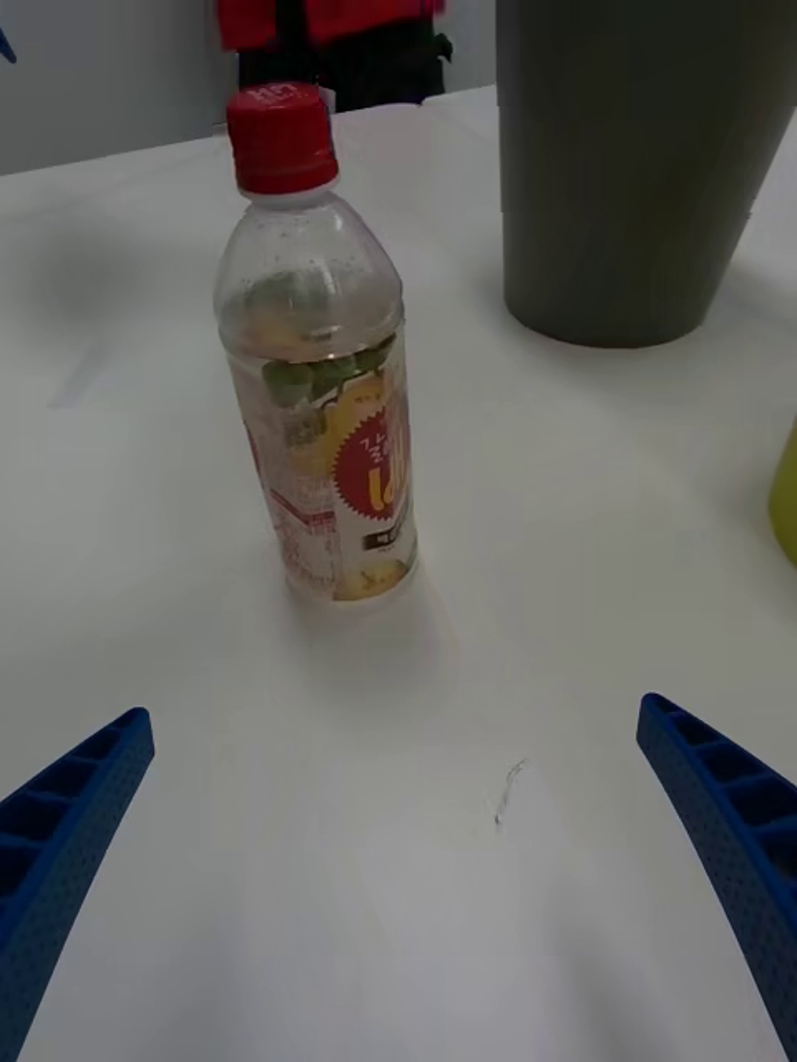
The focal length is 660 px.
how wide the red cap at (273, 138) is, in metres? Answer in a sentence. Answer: The true width of the red cap at (273, 138) is 0.028 m.
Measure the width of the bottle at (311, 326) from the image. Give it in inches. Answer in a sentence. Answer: The bottle at (311, 326) is roughly 2.4 in across.
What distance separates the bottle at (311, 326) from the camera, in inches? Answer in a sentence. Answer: The camera sees the bottle at (311, 326) at a depth of 8.2 in.
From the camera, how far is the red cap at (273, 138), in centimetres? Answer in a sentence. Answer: Measured from the camera, the red cap at (273, 138) is 18.1 cm away.
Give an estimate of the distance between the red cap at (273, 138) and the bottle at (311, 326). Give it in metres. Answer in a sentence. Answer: The bottle at (311, 326) lies at a distance from the red cap at (273, 138) of about 0.052 m.
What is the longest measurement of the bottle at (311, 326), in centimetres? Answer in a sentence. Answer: Lengthwise, the bottle at (311, 326) comes in at around 19.7 cm.
